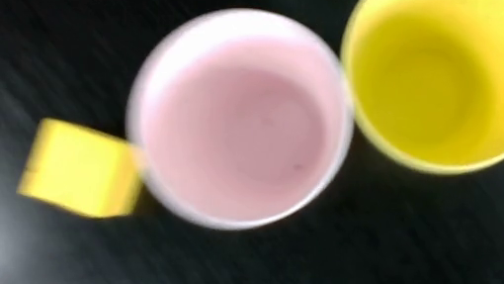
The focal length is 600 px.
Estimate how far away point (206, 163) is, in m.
0.272
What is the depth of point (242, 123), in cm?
29.2
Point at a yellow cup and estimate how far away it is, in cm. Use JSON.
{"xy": [453, 43], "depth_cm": 29.2}
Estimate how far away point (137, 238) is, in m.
0.298
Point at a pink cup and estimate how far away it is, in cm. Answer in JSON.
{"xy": [240, 113], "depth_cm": 29.1}
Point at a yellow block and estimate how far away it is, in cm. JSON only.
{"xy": [82, 171], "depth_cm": 26.7}
